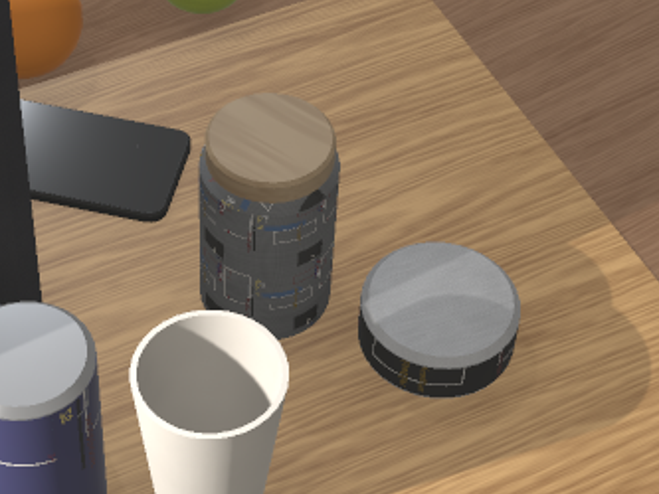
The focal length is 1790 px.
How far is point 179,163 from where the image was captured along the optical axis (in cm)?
104.1

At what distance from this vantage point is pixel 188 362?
33.88 inches

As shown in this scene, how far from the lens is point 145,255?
3.297ft

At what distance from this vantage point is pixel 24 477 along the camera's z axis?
2.701ft

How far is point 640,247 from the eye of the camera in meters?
1.03

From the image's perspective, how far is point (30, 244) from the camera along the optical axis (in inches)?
36.11

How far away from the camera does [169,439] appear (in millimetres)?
805

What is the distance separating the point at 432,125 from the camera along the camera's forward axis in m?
1.08

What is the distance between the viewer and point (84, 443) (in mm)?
828
